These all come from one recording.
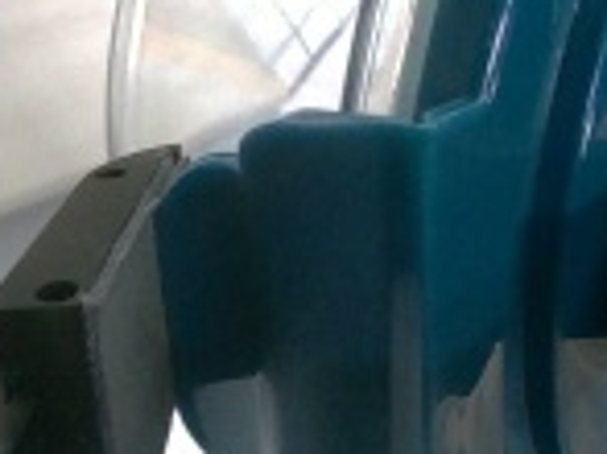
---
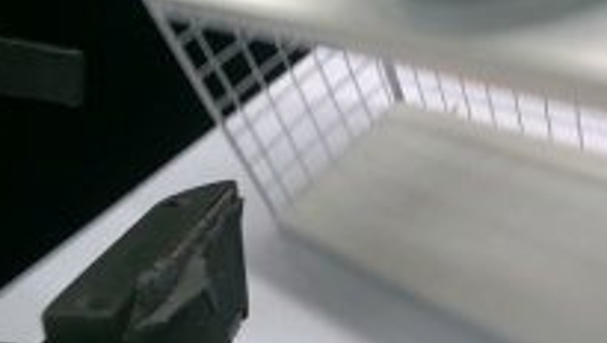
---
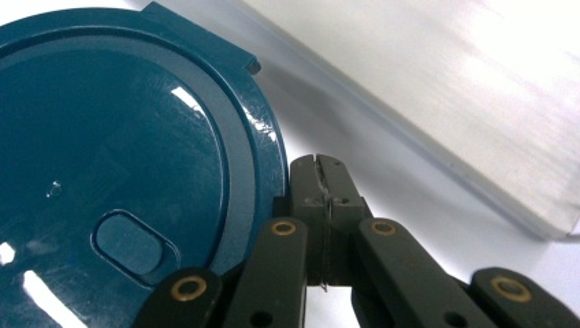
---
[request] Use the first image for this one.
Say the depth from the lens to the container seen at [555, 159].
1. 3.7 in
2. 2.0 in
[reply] 1.
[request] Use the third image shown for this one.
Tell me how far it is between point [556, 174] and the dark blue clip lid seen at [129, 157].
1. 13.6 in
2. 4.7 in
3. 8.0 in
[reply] 3.
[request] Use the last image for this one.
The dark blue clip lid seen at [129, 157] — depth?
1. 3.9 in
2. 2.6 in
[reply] 1.
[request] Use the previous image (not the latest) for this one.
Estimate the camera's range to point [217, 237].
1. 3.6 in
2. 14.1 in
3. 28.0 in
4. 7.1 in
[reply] 1.
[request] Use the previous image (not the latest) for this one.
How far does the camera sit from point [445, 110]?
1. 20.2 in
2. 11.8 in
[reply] 1.
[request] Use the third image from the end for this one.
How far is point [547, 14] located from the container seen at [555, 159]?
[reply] 0.6 in
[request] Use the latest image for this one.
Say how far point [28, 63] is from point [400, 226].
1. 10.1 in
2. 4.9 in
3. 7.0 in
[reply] 2.
